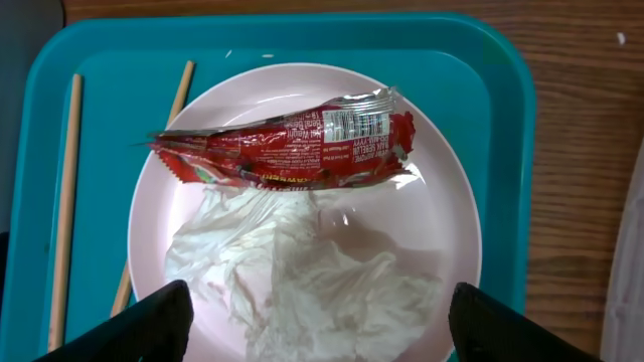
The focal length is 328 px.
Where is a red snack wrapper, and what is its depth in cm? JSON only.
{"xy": [291, 151], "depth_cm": 15.6}
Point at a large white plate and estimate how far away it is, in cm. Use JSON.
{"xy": [448, 217], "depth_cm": 16.2}
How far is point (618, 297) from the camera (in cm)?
15.6
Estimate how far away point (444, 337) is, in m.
0.15
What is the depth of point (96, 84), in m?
0.22
